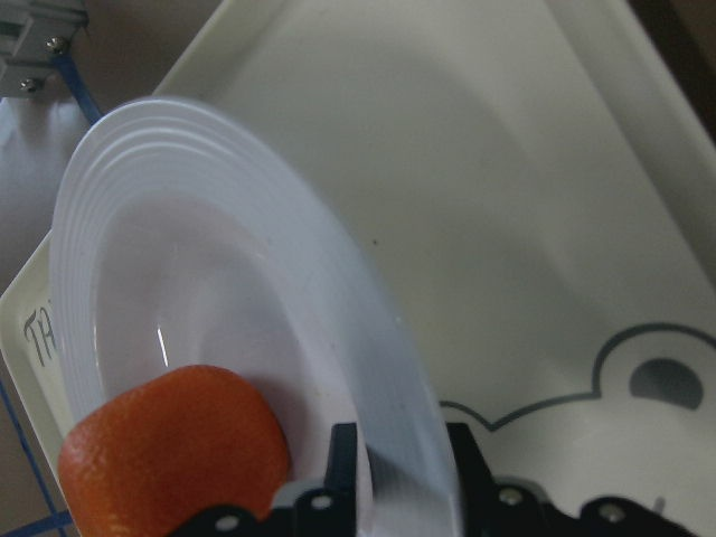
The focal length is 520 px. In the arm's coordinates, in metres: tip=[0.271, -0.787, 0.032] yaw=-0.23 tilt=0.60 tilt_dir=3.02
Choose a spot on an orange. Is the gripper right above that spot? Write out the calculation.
Orange: pixel (190, 442)
Going straight down, the gripper lands at: (399, 459)
Error right in the picture ~ -0.055 m
Error up in the picture ~ 0.006 m
Picture right, in the arm's axes = (cos(yaw), sin(yaw)) = (cos(-0.23), sin(-0.23)) = (0.974, -0.228)
Picture up, in the arm's axes = (-sin(yaw), cos(yaw)) = (0.228, 0.974)
Move = error right * picture right + error up * picture up = -0.055 * (0.974, -0.228) + 0.006 * (0.228, 0.974) = (-0.052, 0.018) m
Goal = tip + move = (0.271, -0.787) + (-0.052, 0.018) = (0.219, -0.769) m
Distance to move = sqrt((-0.052)**2 + 0.018**2) = 0.055 m
Lined up (within 0.02 m)? 0.055 >= 0.02, so no
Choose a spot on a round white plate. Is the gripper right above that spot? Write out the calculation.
Round white plate: pixel (195, 254)
Going straight down, the gripper lands at: (399, 459)
Error right in the picture ~ -0.081 m
Error up in the picture ~ 0.059 m
Picture right, in the arm's axes = (cos(yaw), sin(yaw)) = (cos(-0.23), sin(-0.23)) = (0.974, -0.228)
Picture up, in the arm's axes = (-sin(yaw), cos(yaw)) = (0.228, 0.974)
Move = error right * picture right + error up * picture up = -0.081 * (0.974, -0.228) + 0.059 * (0.228, 0.974) = (-0.065, 0.076) m
Goal = tip + move = (0.271, -0.787) + (-0.065, 0.076) = (0.206, -0.711) m
Distance to move = sqrt((-0.065)**2 + 0.076**2) = 0.100 m
Lined up (within 0.02 m)? 0.100 >= 0.02, so no
